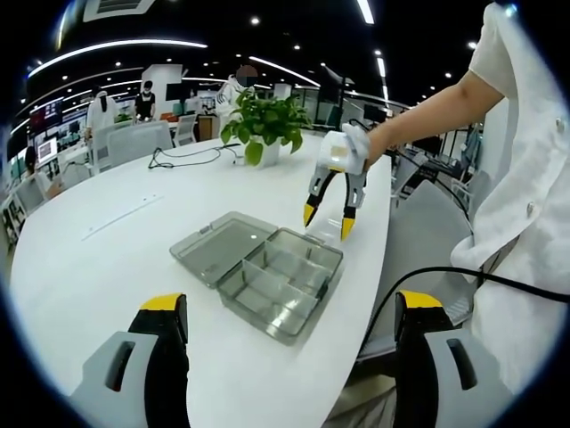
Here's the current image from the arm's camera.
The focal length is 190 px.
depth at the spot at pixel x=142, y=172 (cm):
59.2
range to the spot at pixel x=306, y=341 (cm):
19.4
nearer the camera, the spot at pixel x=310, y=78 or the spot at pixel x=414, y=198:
spot at pixel x=414, y=198
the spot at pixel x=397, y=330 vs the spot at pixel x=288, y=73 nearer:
spot at pixel x=397, y=330
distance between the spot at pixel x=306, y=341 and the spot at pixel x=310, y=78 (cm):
596.6
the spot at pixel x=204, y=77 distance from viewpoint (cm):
399.3
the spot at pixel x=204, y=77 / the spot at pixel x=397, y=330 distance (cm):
615.4
